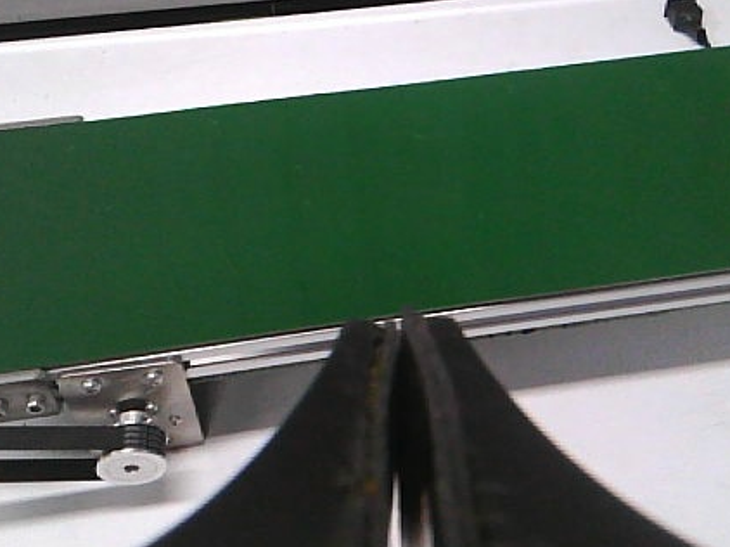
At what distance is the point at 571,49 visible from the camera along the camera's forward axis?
22.46 inches

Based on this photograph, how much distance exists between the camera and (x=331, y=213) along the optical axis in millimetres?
392

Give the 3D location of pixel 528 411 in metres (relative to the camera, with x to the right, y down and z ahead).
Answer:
(0.077, 0.064, 0.404)

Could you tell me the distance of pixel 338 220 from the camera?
0.389 metres

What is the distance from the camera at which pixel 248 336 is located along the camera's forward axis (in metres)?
0.353

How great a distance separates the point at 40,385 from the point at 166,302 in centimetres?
5.7

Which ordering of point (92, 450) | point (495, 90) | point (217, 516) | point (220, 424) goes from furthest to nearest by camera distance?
1. point (495, 90)
2. point (220, 424)
3. point (92, 450)
4. point (217, 516)

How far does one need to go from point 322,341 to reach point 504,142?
14.0cm

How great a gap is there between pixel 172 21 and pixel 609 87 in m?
0.333

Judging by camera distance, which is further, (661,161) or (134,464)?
(661,161)

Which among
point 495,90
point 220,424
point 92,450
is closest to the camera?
point 92,450

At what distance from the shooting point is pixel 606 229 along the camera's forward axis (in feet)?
1.236

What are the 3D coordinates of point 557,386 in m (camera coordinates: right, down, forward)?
(0.092, 0.054, 0.411)

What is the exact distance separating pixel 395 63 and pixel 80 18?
0.231 m

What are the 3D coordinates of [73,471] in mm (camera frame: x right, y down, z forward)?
(-118, 79, 361)

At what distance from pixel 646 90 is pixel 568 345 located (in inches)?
5.47

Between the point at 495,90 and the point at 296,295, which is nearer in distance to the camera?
the point at 296,295

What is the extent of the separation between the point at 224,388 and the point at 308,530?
357 mm

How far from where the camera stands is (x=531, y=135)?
41.7cm

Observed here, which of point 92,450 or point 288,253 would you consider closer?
point 92,450

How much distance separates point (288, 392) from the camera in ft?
1.373

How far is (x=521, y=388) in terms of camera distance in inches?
16.24

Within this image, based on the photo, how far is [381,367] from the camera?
0.344 ft
